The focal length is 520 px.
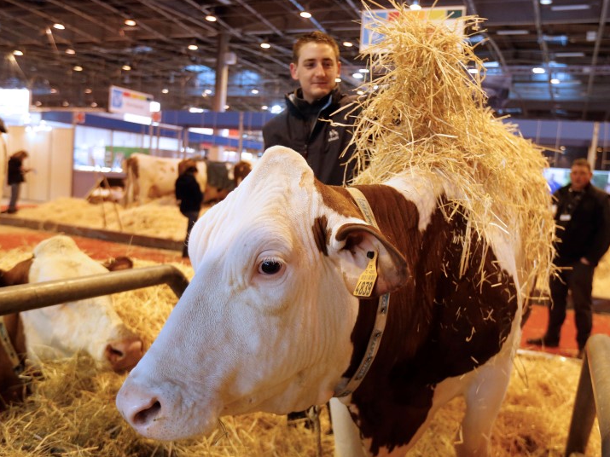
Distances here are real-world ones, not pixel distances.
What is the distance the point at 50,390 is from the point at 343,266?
5.04 ft

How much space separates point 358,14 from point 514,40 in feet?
16.9

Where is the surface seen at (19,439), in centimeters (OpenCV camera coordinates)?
(-98, 73, 178)

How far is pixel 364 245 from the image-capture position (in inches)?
48.7

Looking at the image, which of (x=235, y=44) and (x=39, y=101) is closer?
(x=235, y=44)

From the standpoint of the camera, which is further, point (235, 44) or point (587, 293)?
point (235, 44)

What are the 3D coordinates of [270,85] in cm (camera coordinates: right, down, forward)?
(-130, -531, 1938)

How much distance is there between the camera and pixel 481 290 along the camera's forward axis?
1672 millimetres

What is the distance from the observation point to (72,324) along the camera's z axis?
2328 mm

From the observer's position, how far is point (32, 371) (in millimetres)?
2264

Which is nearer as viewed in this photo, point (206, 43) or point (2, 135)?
point (2, 135)

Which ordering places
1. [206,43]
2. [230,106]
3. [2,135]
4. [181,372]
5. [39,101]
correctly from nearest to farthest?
1. [181,372]
2. [2,135]
3. [206,43]
4. [39,101]
5. [230,106]

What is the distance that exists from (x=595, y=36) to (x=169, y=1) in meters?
10.1

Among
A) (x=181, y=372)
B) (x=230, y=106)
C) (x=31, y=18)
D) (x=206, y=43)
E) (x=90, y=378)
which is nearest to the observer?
(x=181, y=372)

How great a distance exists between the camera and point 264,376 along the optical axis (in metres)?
1.19

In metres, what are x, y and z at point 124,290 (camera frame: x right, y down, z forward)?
(-0.70, 0.24, 2.02)

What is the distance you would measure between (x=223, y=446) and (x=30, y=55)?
584 inches

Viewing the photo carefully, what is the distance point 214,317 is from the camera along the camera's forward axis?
114 centimetres

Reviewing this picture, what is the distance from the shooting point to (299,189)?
1298 mm

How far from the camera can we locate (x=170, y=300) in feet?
11.1

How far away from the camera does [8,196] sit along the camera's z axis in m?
13.5

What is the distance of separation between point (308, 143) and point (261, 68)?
51.8 ft

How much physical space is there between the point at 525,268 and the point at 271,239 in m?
1.41
